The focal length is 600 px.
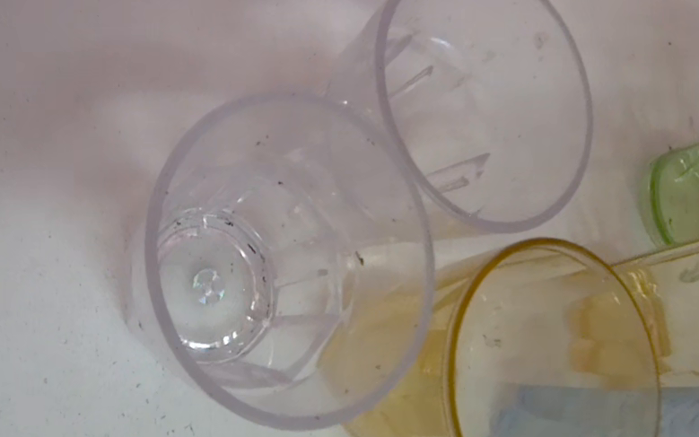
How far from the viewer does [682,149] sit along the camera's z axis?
38.1 cm

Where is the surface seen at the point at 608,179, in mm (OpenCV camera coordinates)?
(135, -18, 369)

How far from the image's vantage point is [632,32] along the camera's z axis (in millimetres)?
400

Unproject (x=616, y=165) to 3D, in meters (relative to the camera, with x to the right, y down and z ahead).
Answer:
(0.141, -0.025, 0.374)

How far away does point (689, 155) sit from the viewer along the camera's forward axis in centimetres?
36.4

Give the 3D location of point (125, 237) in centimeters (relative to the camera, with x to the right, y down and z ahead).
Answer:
(-8.7, 0.7, 22.1)

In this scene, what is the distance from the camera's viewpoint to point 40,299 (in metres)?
0.200

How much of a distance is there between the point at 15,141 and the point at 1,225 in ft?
0.100

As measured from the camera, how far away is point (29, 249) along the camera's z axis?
0.660 ft

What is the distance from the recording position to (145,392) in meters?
0.214

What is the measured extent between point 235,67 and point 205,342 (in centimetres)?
11.0

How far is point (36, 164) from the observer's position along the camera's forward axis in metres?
0.208

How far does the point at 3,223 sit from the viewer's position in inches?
7.80

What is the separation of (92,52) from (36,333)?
0.105m

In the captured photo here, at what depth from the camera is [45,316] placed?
20.0 centimetres
